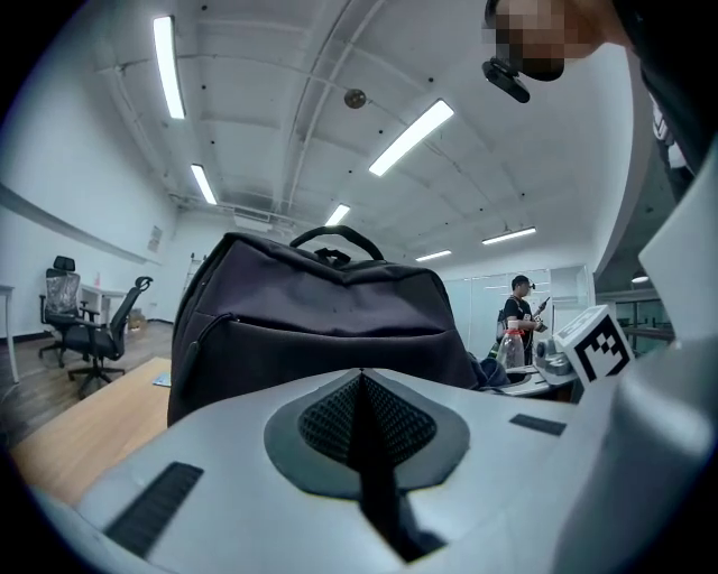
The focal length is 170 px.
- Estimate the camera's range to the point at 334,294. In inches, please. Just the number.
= 6.8
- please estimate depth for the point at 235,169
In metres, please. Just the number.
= 2.568
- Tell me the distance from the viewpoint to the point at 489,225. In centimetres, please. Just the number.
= 391.8
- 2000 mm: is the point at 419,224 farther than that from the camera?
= yes
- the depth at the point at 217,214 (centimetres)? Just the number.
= 355.1
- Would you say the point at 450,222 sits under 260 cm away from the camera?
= no
